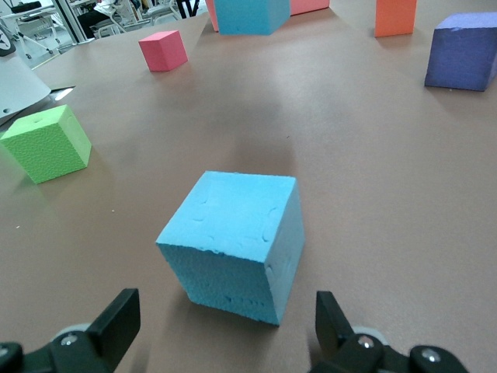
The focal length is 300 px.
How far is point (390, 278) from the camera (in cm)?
17.6
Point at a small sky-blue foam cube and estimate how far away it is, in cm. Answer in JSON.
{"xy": [241, 17], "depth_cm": 29.6}
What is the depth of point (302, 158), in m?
0.286
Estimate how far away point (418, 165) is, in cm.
24.7
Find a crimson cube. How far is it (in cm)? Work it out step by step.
Position in the image: (163, 48)
Endpoints: (156, 32), (171, 69)
Apparent size = √((171 − 156)² + (69 − 32)²) = 40 px
Actual size ≈ 8.0 cm
Depth = focal length × actual size / apparent size = 300 × 8.0 / 40 = 60.0 cm
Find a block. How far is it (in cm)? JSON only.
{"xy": [231, 241], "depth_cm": 14.2}
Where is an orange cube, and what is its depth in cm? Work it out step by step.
Position in the image: (396, 15)
Endpoints: (376, 18), (414, 18)
Apparent size = 414 − 376 = 38 px
Actual size ≈ 5.9 cm
Depth = focal length × actual size / apparent size = 300 × 5.9 / 38 = 46.6 cm
